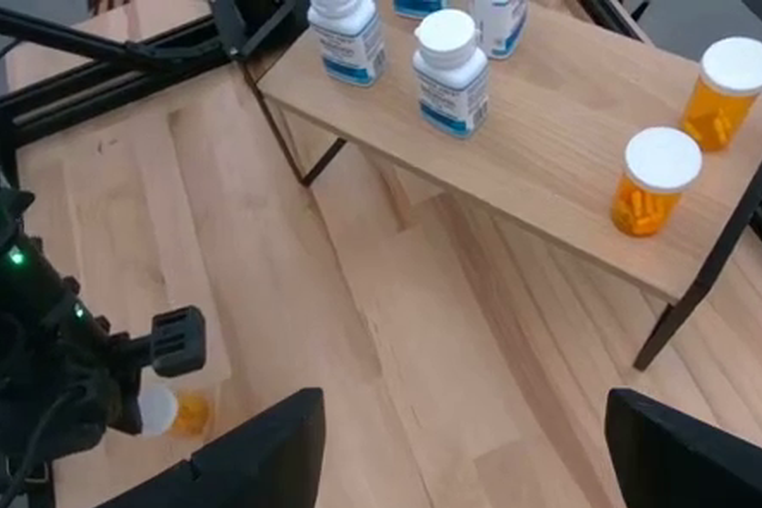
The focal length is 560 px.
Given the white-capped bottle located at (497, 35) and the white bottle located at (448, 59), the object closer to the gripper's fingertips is the white bottle.
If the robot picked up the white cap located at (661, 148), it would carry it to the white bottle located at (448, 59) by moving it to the left in the frame.
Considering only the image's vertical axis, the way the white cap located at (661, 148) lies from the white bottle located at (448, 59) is down.
